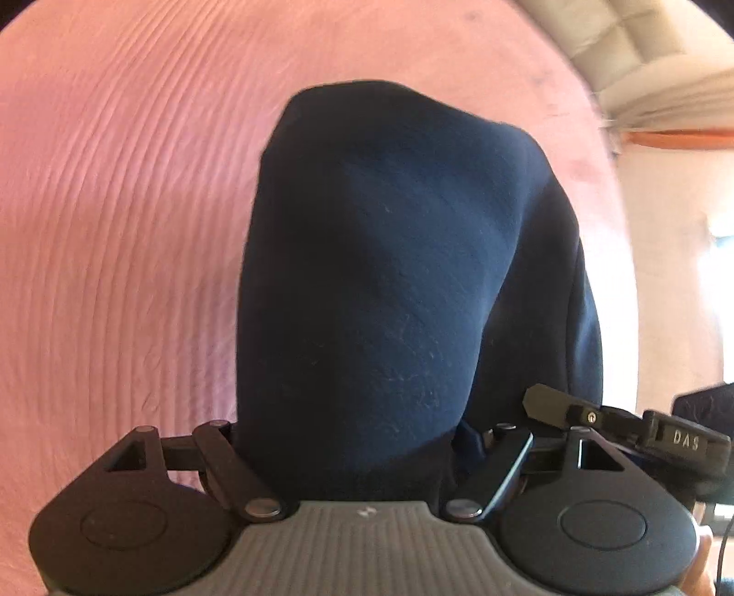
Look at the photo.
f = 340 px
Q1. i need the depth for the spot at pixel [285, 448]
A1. 7.8 centimeters

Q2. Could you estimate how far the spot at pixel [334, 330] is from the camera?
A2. 7.9 centimeters

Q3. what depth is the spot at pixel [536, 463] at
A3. 8.1 centimeters

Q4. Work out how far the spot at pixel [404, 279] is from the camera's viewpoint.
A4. 8.3 centimeters

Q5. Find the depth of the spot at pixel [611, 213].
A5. 82.4 centimeters

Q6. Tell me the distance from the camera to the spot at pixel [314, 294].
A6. 8.1 centimeters

